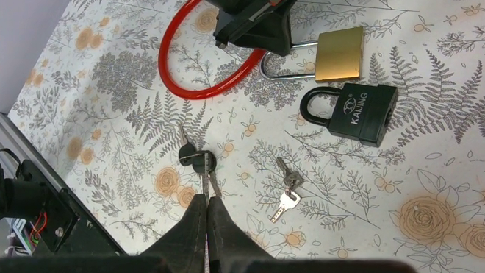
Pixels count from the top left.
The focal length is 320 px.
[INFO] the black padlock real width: 2.1 inches
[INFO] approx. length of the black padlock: 3.4 inches
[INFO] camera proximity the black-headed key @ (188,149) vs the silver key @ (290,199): The silver key
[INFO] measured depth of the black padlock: 11.7 inches
